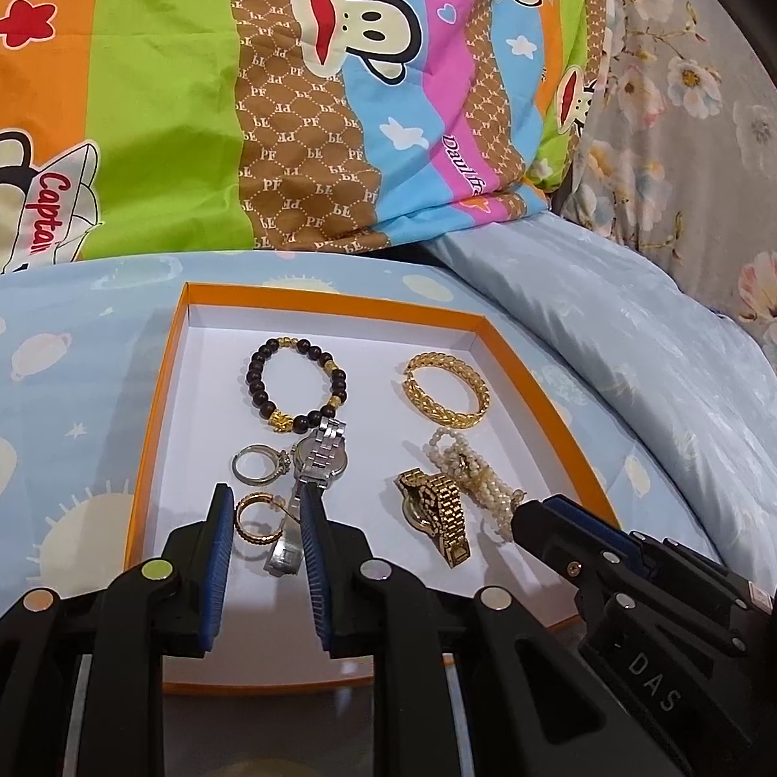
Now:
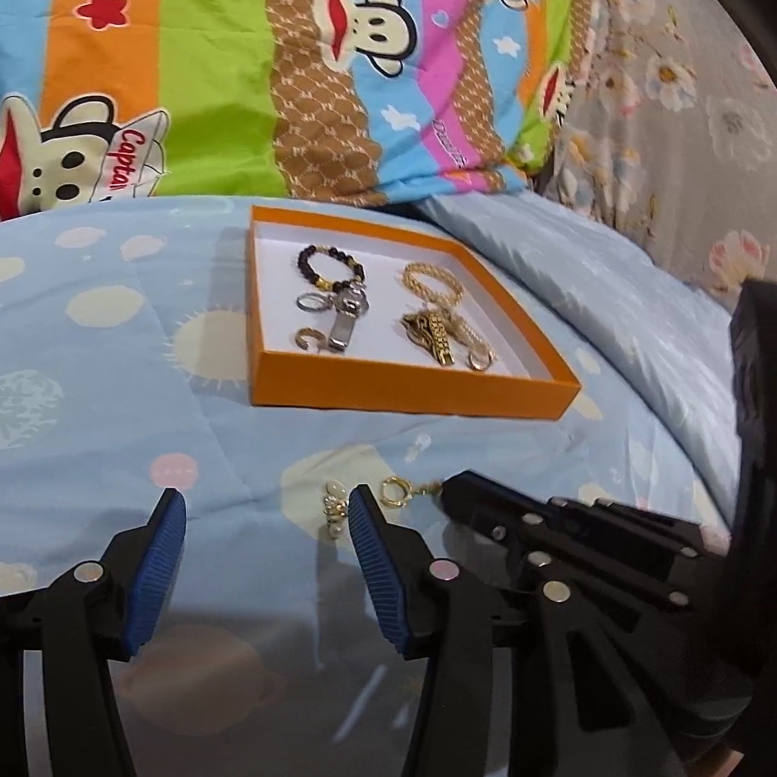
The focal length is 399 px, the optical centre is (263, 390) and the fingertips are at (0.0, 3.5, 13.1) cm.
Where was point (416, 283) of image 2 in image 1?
[423, 395]
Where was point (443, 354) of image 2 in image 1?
[454, 547]
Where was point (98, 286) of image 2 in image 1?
out of view
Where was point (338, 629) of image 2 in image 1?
out of view
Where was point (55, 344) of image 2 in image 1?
out of view
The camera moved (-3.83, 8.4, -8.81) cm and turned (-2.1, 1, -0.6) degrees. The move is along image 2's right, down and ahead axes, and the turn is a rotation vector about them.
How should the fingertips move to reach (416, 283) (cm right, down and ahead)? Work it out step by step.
Same point in image 1: (423, 395)
Lens distortion: too large to triangulate
Depth ≈ 29.5 cm
Right of the camera ≈ 12.2 cm
Down from the camera ≈ -8.6 cm
Offset = (right, down, depth) − fingertips = (12.2, -8.6, 29.5) − (0.0, 3.5, 13.1) = (12.2, -12.1, 16.4) cm
Between the fingers? no
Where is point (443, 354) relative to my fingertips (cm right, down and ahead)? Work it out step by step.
Same point in image 1: (454, 547)
Lens distortion: too large to triangulate
Depth ≈ 23.3 cm
Right of the camera ≈ 11.4 cm
Down from the camera ≈ -2.3 cm
Offset = (right, down, depth) − fingertips = (11.4, -2.3, 23.3) − (0.0, 3.5, 13.1) = (11.4, -5.8, 10.2) cm
Between the fingers? no
